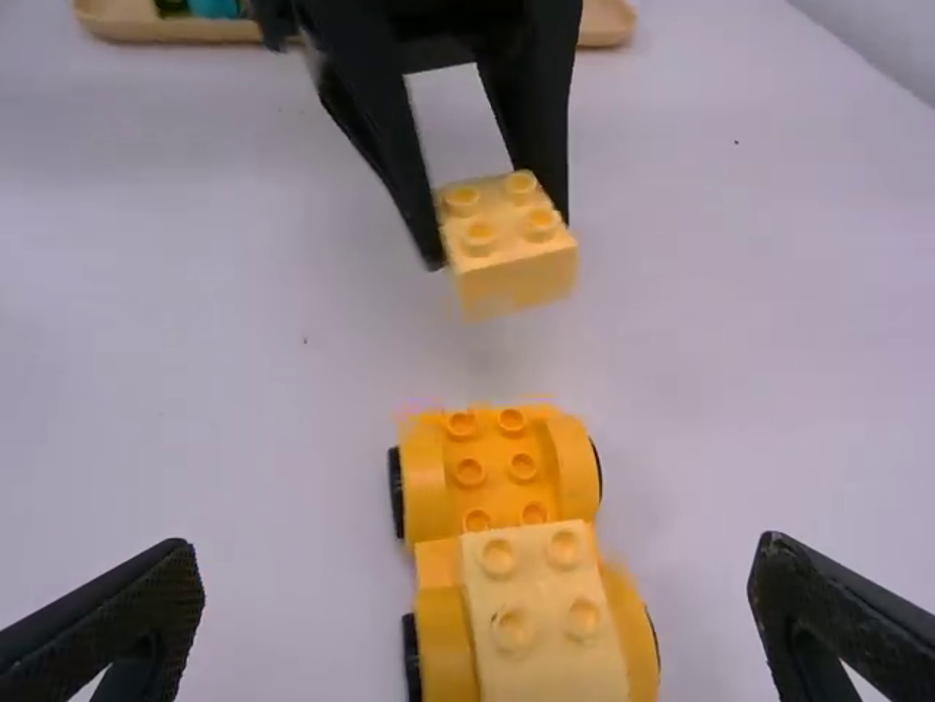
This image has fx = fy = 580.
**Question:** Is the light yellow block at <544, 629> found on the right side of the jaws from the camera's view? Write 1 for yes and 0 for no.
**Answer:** 1

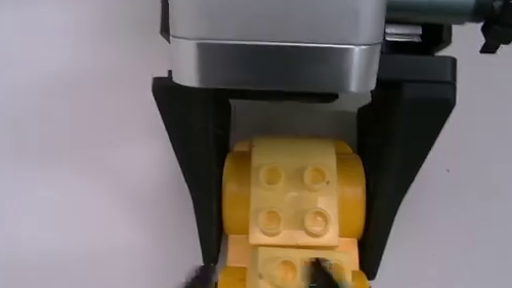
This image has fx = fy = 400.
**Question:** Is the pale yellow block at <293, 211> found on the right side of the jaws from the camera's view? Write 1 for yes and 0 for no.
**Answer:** 1

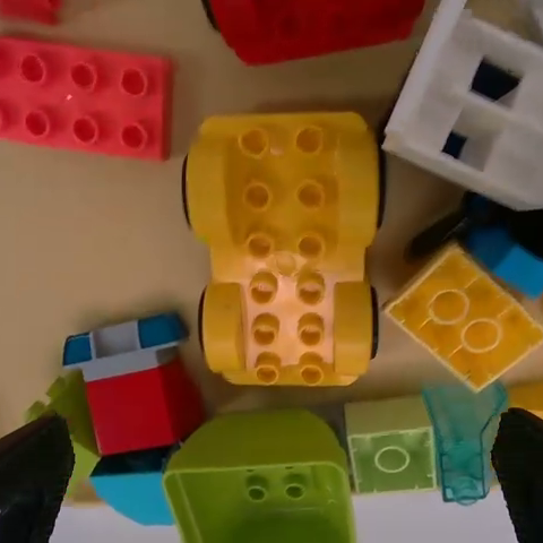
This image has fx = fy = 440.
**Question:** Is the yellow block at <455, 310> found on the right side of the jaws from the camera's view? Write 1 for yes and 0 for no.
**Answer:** 1

